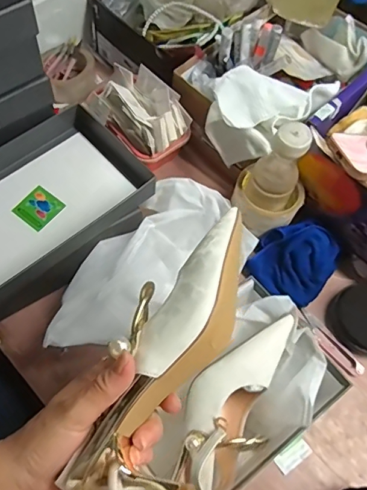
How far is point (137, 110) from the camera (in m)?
0.628
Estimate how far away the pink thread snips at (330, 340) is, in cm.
56.3
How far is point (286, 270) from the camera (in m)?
0.564
